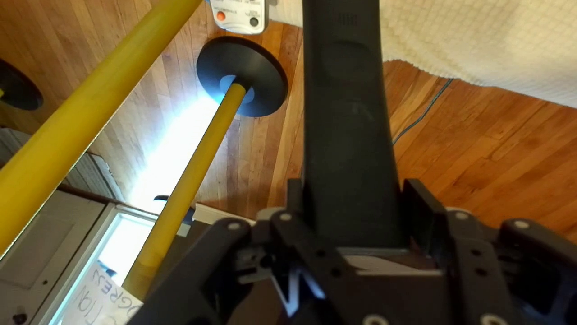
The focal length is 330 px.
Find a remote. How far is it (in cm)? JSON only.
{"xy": [241, 15], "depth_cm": 26.6}
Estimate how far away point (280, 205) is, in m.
2.065
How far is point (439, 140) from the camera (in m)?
1.268
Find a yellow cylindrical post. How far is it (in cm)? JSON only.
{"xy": [38, 166], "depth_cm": 42.3}
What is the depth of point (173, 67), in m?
1.317
